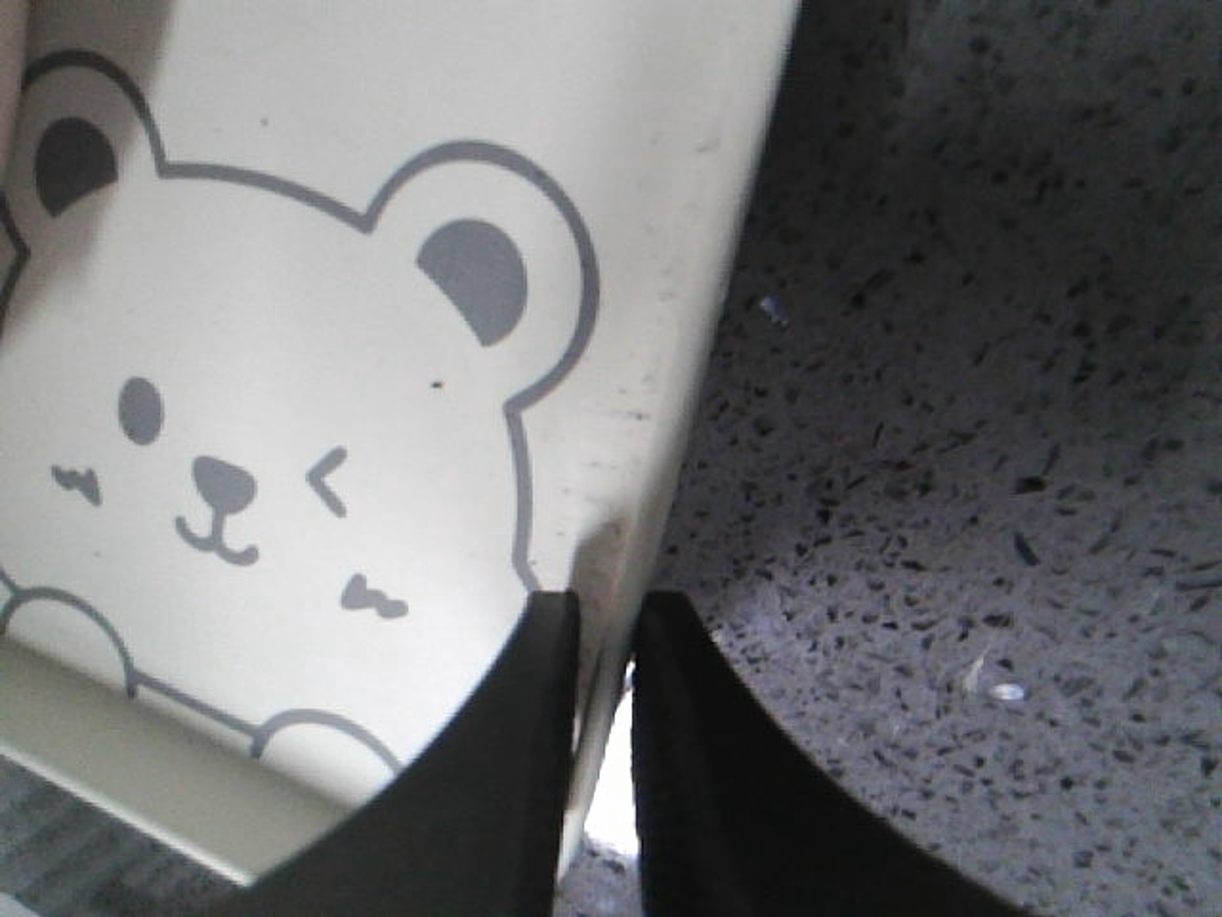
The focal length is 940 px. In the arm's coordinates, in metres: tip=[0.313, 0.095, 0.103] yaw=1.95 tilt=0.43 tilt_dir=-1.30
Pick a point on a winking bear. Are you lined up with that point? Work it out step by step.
Winking bear: at (230, 459)
Where the gripper would land: (620, 656)
Gap right in the picture ≈ -0.078 m
Gap up in the picture ≈ 0.010 m
Picture right, in the arm's axes = (cos(yaw), sin(yaw)) = (cos(1.95), sin(1.95)) = (-0.370, 0.929)
Picture up, in the arm's axes = (-sin(yaw), cos(yaw)) = (-0.929, -0.370)
Move = gap right × picture right + gap up × picture up = -0.078 × (-0.370, 0.929) + 0.010 × (-0.929, -0.370) = (0.020, -0.076) m
New position = tip + move = (0.313, 0.095) + (0.020, -0.076) = (0.333, 0.019) m
Length of the move = √(0.020² + (-0.076)²) = 0.079 m
Lined up (within 0.02 m)? 0.079 ≥ 0.02, so no
